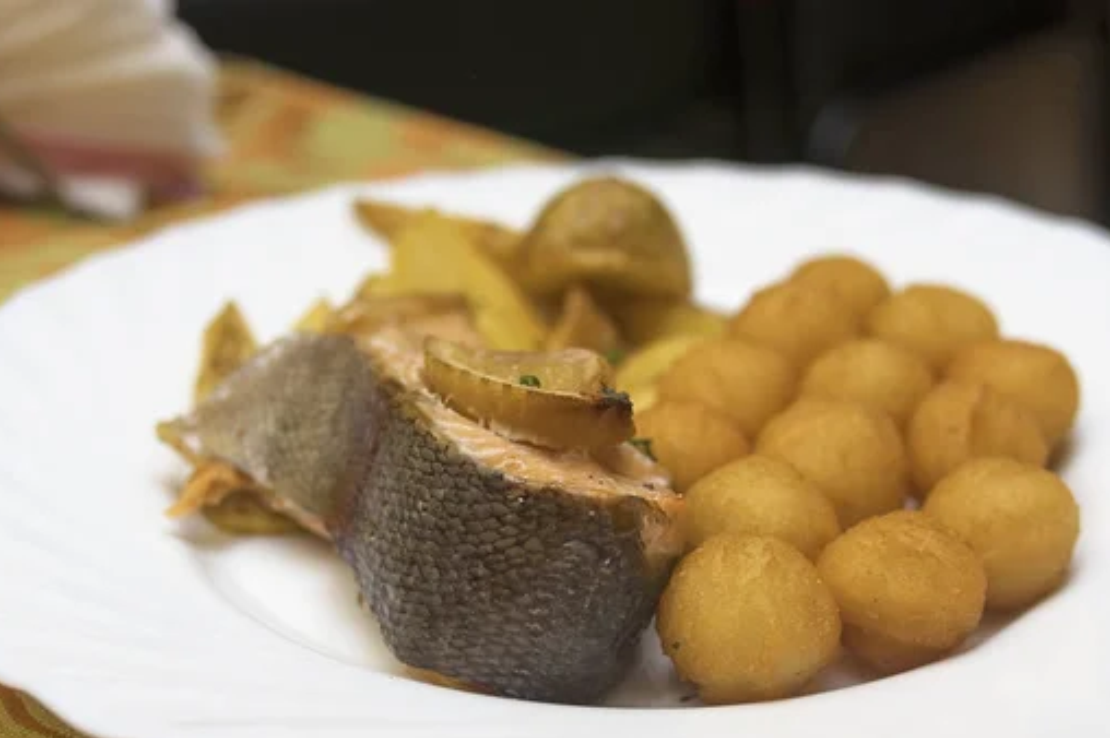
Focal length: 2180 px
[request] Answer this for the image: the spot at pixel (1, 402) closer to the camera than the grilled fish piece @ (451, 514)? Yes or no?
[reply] no
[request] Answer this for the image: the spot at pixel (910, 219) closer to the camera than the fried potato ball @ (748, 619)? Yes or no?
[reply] no
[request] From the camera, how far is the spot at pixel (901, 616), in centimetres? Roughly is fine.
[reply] around 38 centimetres
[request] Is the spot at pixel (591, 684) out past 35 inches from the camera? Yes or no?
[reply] no
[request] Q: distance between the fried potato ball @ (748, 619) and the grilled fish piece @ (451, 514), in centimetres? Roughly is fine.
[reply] around 5 centimetres
